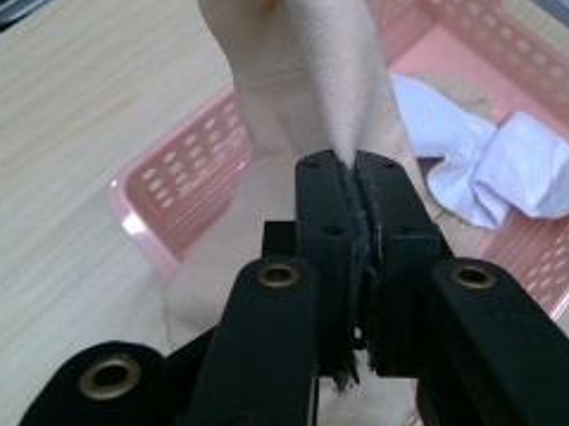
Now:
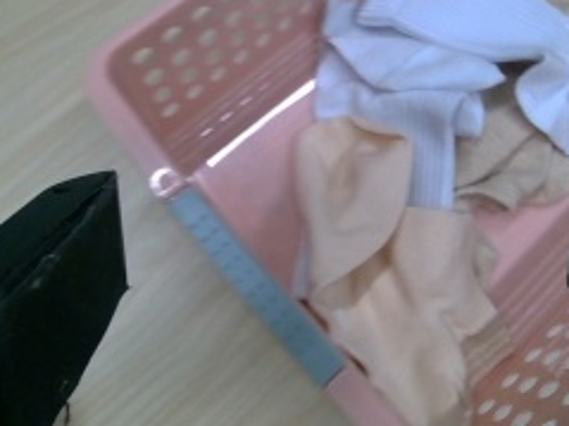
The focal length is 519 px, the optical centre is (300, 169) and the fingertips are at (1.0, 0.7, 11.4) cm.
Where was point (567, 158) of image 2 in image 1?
[471, 227]
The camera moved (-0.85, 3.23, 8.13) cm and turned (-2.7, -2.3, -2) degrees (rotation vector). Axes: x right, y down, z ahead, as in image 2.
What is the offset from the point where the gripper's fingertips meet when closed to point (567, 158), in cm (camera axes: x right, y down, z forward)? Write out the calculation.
Match in image 1: (471, 227)
Lens distortion: small
Without the rotation = (471, 227) rotated by (2.7, 2.3, 2) degrees = (492, 209)
Shift in x = 492 - 567 = -75 px
Pixels from centre = 492 - 300 = 192 px
Depth = (focal length * move right - pixels from centre * move ahead) / shift = (519 * (-0.85) - 192 * 8.13) / (-75) = (-441.15 - 1560.96) / (-75) = -2002.11 / (-75) = 26.7 cm
Right of the camera ≈ 13.9 cm
Down from the camera ≈ -0.6 cm
Offset = (right, down, depth) - fingertips = (13.9, -0.6, 26.7) - (1.0, 0.7, 11.4) = (12.9, -1.3, 15.3) cm
Between the fingers? no
